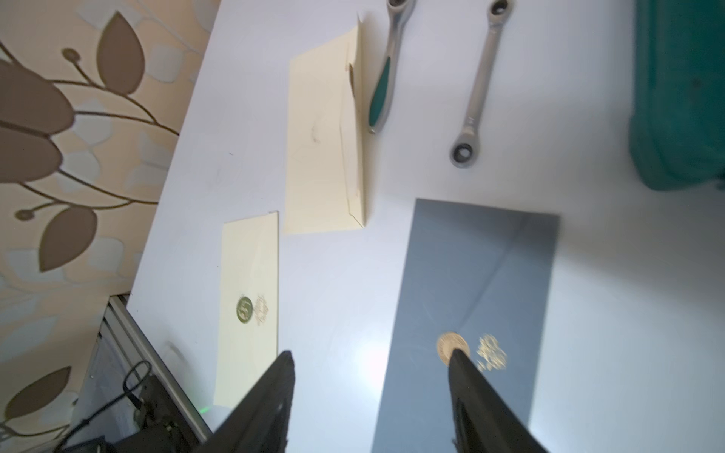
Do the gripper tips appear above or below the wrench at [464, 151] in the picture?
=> below
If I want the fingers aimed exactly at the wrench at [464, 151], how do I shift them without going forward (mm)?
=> 82 mm to the right, then 40 mm up
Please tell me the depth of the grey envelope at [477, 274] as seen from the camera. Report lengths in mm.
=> 205 mm
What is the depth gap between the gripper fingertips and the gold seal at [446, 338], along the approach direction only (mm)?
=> 86 mm
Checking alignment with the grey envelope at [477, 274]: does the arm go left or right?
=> right
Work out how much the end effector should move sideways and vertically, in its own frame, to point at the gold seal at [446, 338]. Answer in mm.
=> 64 mm to the right, then 86 mm down
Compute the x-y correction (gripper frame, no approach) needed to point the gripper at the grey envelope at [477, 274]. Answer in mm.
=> 86 mm to the right, then 39 mm down
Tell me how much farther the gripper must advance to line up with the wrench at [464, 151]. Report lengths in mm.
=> 162 mm
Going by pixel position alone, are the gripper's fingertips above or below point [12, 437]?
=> above
